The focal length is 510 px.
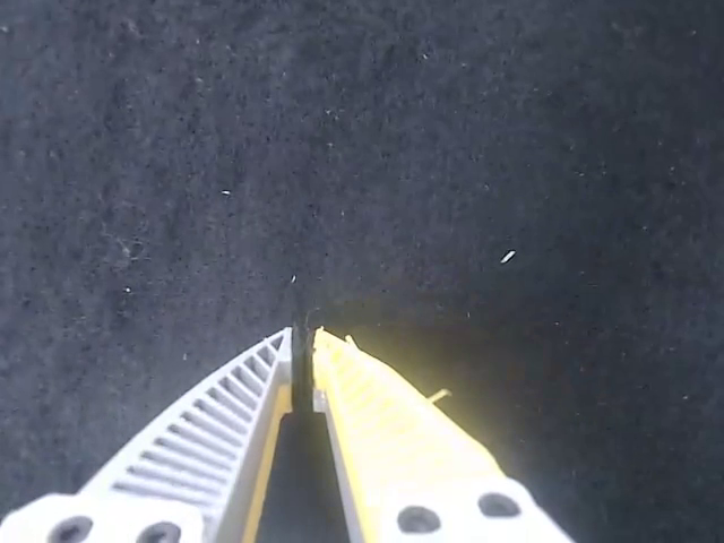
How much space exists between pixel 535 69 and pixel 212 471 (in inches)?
5.08

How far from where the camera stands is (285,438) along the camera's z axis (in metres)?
0.128

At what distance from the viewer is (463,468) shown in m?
0.082

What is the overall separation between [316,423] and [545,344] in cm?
6.3

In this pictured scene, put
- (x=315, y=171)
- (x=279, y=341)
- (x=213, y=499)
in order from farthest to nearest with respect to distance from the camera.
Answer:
(x=315, y=171), (x=279, y=341), (x=213, y=499)

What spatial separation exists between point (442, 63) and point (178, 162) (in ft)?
0.254

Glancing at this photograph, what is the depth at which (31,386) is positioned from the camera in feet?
0.441

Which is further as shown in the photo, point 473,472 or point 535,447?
point 535,447

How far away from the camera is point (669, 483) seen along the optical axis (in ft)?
0.432

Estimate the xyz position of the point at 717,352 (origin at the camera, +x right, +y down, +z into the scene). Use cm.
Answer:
(9.7, 2.3, 13.5)

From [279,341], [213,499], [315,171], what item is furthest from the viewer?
[315,171]

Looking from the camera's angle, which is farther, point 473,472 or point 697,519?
point 697,519

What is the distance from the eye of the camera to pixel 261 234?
5.44 inches

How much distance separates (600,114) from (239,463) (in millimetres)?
127

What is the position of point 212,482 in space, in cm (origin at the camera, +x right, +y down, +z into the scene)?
(-2.1, 3.3, 7.9)

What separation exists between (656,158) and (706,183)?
0.016 metres

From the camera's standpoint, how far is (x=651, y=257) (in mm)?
137

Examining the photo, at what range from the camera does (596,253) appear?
13.7 centimetres

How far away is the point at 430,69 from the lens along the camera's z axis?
0.468 feet

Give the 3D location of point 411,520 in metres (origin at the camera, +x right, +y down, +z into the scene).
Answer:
(0.009, 0.036, 0.073)

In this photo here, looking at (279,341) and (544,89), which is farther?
(544,89)

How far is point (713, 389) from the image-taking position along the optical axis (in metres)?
0.135

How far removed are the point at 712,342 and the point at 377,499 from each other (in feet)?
0.359
